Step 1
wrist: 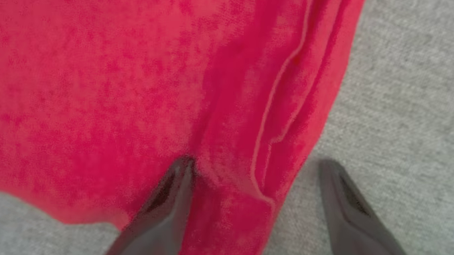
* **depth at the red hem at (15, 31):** 0.095 m
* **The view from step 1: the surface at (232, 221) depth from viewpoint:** 0.096 m
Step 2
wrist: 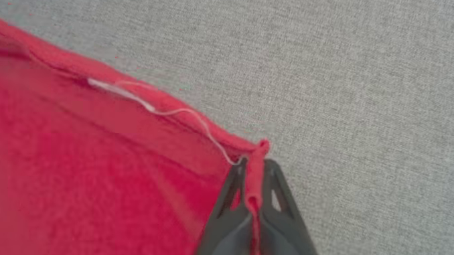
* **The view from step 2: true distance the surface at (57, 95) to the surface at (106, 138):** 0.038 m
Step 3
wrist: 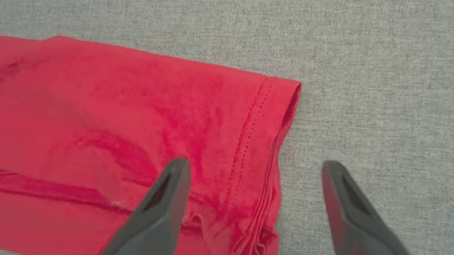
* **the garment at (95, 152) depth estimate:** 0.200 m
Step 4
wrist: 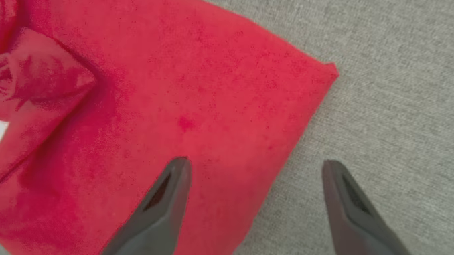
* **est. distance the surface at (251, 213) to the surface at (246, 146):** 0.031 m
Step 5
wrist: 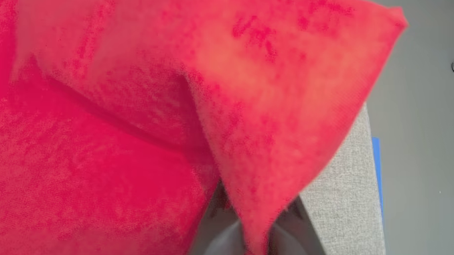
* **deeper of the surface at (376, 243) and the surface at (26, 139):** the surface at (376, 243)
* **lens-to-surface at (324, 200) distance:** 0.217 m
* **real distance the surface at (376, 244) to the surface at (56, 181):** 0.180 m
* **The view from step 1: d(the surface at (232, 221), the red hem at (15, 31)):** 0.082 m
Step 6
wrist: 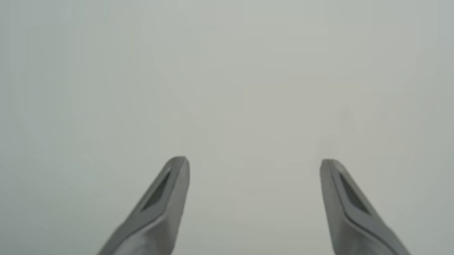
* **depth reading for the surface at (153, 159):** 0.572 m
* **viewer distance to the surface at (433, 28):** 0.463 m
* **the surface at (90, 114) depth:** 0.573 m
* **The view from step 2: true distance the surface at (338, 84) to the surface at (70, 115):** 0.143 m
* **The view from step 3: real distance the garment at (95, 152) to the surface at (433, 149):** 0.186 m
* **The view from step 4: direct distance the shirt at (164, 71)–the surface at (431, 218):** 0.129 m
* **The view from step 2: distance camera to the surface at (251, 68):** 0.180 m
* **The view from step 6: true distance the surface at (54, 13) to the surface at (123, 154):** 0.255 m
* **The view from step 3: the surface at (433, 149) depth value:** 0.159 m
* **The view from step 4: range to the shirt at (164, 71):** 0.150 m
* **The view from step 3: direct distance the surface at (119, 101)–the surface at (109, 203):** 0.060 m
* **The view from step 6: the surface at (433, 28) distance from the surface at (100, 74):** 0.518 m
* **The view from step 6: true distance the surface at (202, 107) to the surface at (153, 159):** 0.128 m
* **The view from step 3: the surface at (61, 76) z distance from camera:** 0.211 m
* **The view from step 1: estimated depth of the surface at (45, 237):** 0.111 m
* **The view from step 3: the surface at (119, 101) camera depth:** 0.197 m
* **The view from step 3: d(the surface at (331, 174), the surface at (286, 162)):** 0.082 m
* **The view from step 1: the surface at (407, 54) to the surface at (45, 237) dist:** 0.125 m
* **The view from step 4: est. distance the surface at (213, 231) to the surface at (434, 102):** 0.108 m
